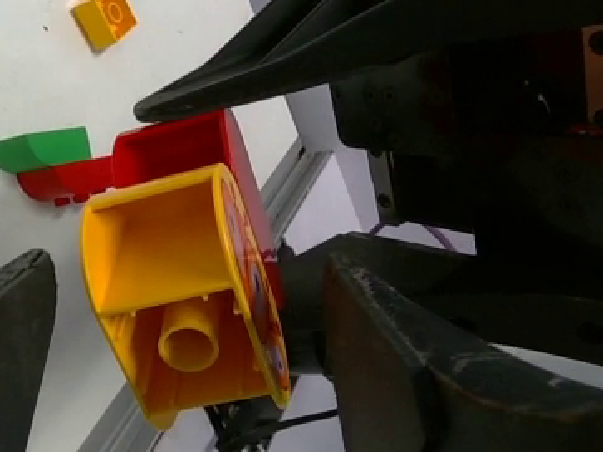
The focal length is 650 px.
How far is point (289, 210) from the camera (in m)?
0.663
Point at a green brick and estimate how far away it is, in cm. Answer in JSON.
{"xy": [47, 148], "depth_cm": 35.2}
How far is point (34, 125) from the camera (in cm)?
38.9
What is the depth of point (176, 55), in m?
0.534
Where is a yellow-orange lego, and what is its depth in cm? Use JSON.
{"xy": [173, 265], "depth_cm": 14.2}
